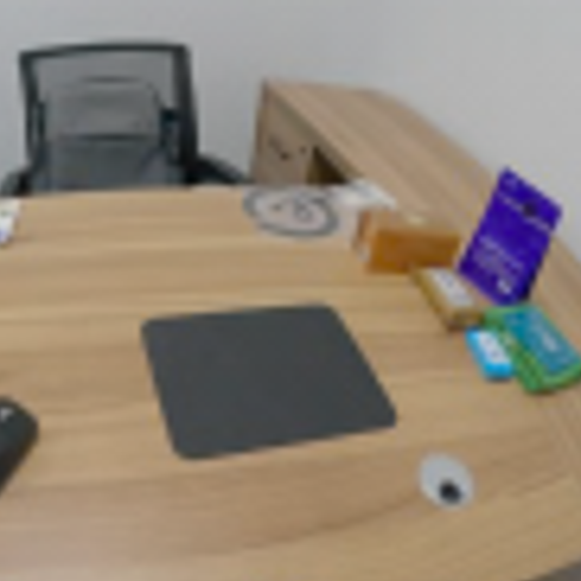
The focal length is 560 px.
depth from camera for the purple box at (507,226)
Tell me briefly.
About 0.842 metres.
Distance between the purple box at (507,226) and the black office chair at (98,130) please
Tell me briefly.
Estimated: 0.890 metres.
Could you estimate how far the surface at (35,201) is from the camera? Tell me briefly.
Estimated at 0.851 metres.
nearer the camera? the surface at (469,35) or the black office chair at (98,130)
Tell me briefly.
the black office chair at (98,130)
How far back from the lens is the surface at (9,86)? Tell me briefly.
Roughly 1.682 metres.
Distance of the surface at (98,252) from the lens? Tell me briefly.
Its depth is about 0.757 metres.
